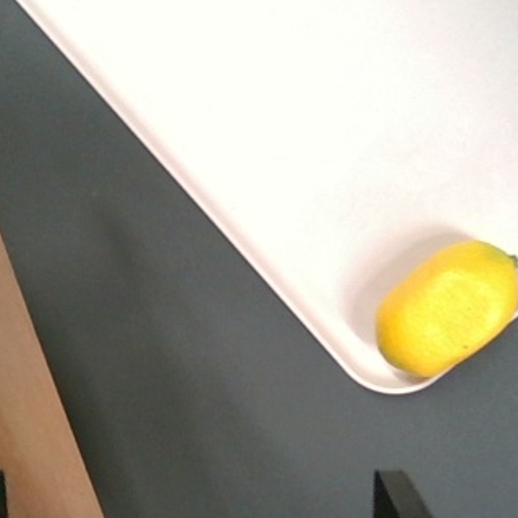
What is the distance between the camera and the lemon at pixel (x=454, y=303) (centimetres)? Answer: Roughly 30.9 centimetres from the viewpoint.
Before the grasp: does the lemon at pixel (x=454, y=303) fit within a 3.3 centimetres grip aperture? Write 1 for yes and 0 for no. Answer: 0
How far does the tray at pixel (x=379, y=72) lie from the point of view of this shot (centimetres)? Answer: It's roughly 34.4 centimetres from the lens.
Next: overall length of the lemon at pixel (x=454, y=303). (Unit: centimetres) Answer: Approximately 8.3 centimetres.
